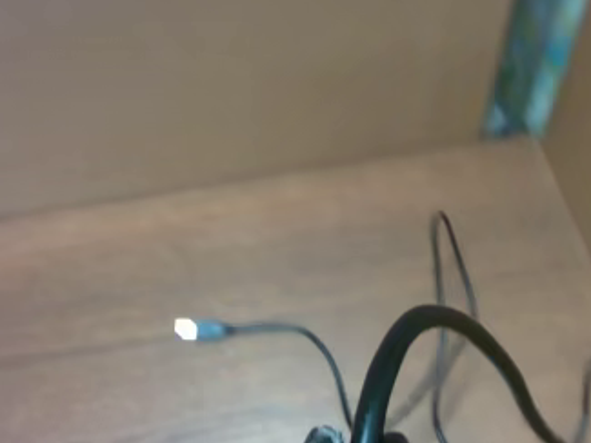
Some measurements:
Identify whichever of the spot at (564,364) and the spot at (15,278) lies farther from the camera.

The spot at (15,278)

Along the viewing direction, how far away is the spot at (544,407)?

49.0 centimetres

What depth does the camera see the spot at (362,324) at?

55.7 centimetres

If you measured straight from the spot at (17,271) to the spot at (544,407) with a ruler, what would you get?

53.2 centimetres

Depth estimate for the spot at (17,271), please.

63.7 centimetres

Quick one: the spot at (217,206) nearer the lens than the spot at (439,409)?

Nope

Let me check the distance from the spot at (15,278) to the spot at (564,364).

54.5 centimetres

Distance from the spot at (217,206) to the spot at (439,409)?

31.7 centimetres

